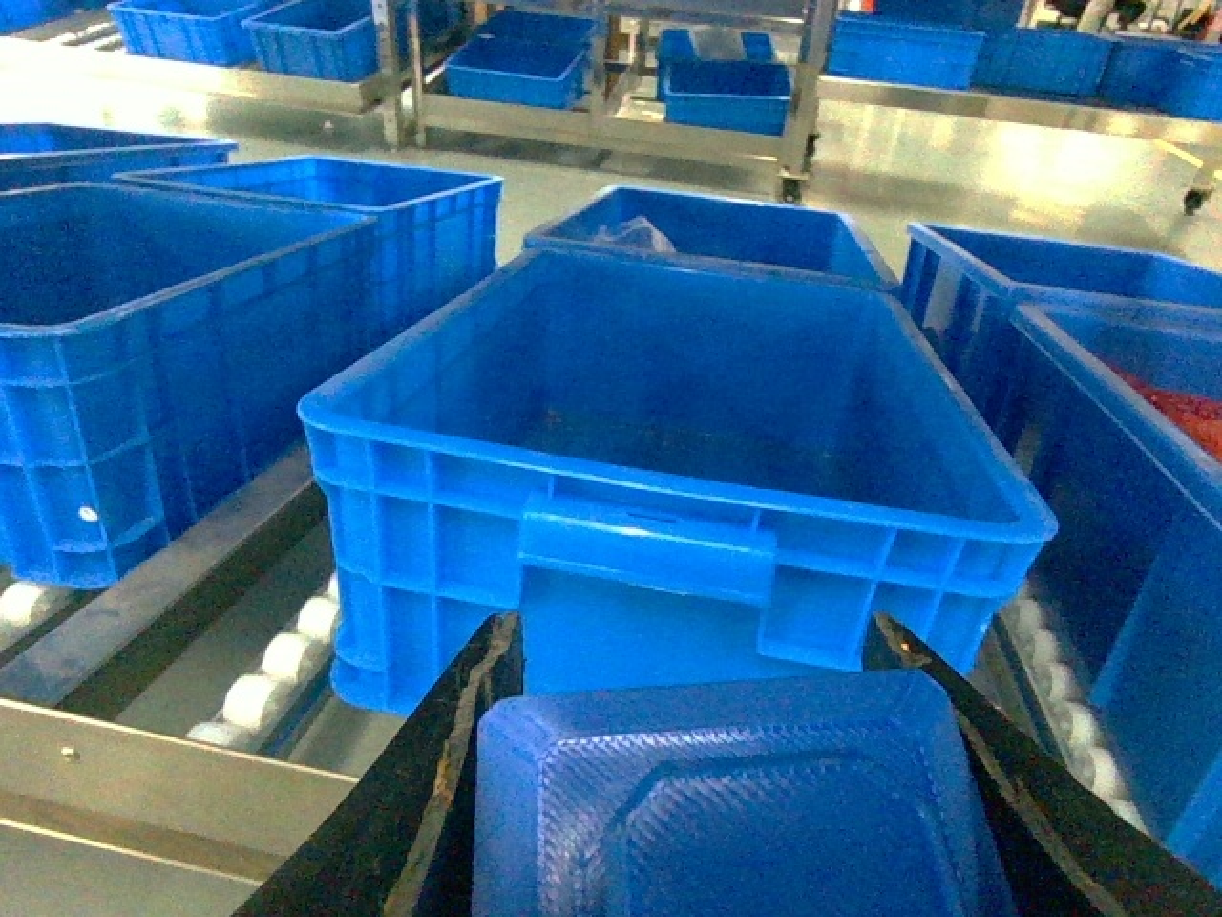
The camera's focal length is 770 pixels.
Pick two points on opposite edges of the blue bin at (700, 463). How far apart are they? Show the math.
Actual size ~ 31.6 cm
Endpoints: (327, 490), (994, 442)
Size in pixels = sqrt((994 - 327)**2 + (490 - 442)**2) = 669 px
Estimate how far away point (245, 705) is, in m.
0.392
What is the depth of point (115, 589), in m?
0.438
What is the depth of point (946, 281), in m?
0.865
